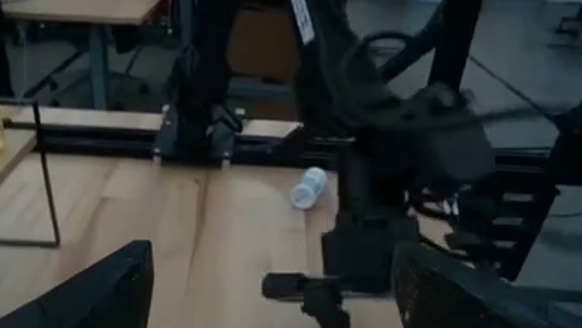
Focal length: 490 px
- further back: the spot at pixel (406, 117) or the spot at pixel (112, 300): the spot at pixel (406, 117)
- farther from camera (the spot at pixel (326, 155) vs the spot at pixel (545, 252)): the spot at pixel (545, 252)
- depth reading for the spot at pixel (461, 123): 368 mm
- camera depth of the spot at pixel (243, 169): 771 mm
